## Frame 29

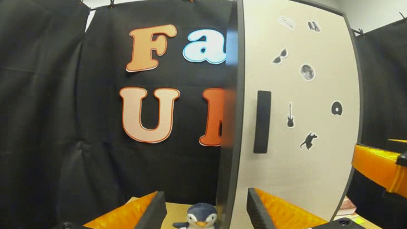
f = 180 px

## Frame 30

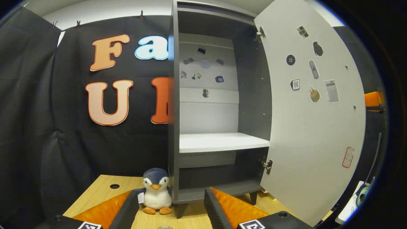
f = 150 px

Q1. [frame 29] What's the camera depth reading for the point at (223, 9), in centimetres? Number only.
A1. 89.8

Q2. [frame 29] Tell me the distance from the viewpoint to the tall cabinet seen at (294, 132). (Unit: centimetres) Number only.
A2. 36.4

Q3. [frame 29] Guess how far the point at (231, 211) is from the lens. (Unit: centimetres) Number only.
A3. 38.7

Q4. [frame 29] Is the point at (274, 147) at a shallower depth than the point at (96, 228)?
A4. Nope

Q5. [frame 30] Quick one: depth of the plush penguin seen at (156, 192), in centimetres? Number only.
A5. 43.3

